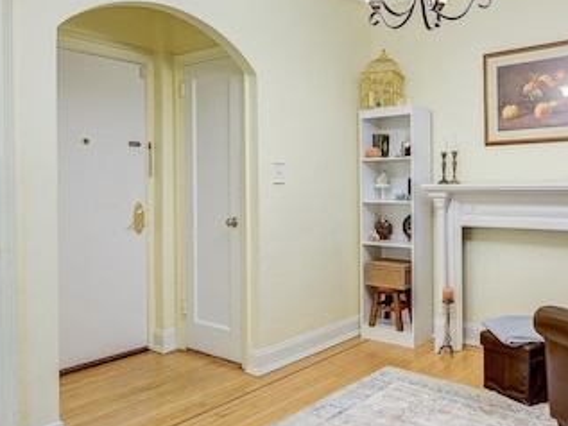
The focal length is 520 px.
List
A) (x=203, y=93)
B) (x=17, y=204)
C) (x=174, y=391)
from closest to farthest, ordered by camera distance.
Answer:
(x=17, y=204) → (x=174, y=391) → (x=203, y=93)

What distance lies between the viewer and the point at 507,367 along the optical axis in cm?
275

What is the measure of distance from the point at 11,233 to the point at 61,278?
136 centimetres

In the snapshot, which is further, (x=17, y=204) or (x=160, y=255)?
(x=160, y=255)

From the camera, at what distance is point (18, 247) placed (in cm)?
242

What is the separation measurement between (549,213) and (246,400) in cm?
223

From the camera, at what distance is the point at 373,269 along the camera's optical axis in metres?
3.98

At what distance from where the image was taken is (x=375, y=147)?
414 centimetres

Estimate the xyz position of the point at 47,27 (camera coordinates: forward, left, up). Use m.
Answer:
(2.47, 1.04, 0.84)

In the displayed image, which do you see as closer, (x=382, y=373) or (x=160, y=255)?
(x=382, y=373)

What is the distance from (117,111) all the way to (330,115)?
153cm

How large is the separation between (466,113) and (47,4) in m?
2.75

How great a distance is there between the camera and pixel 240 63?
132 inches

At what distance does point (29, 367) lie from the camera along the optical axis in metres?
2.48

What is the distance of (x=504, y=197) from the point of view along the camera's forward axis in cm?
342

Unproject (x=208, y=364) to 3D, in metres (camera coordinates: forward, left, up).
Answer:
(3.73, 0.49, -1.04)

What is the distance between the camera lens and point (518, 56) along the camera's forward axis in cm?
344

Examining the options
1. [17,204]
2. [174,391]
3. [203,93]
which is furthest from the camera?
[203,93]

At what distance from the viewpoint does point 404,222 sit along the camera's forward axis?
4.07 m

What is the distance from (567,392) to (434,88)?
248 centimetres

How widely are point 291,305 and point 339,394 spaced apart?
81 centimetres

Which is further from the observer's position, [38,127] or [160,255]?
[160,255]

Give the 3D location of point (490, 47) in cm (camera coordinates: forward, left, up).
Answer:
(359, -152, 122)
